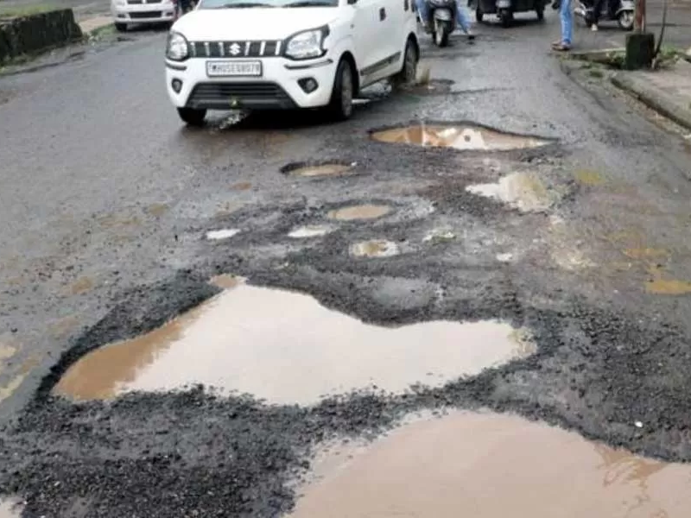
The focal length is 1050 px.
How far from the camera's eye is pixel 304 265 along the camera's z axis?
5.99 meters

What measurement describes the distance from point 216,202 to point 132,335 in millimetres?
2687

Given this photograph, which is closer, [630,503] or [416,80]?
[630,503]

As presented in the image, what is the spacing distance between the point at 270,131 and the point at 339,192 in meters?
3.19

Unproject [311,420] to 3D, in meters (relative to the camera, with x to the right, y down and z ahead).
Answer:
(-0.13, 0.63, 4.08)

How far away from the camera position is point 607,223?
21.9 feet

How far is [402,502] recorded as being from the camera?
349 centimetres

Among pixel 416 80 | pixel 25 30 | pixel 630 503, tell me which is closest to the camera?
pixel 630 503

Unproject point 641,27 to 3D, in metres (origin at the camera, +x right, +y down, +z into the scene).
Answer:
(4.31, -3.38, 15.18)

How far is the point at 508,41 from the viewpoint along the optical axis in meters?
19.5

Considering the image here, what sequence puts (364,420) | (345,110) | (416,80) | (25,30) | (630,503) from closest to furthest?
1. (630,503)
2. (364,420)
3. (345,110)
4. (416,80)
5. (25,30)

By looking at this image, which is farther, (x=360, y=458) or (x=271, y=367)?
(x=271, y=367)

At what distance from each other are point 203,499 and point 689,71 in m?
11.8

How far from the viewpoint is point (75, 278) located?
6.06 m

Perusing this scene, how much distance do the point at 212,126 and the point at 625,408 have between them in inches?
313

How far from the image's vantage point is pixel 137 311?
213 inches

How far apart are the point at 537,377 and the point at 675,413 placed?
61cm

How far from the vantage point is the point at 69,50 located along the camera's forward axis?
73.7 ft

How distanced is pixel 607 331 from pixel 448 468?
1460mm

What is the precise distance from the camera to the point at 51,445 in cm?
397

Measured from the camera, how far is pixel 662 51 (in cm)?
1563

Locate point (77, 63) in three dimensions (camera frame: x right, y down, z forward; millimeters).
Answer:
(-4953, -3614, 19484)

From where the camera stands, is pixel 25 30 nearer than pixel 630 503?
No
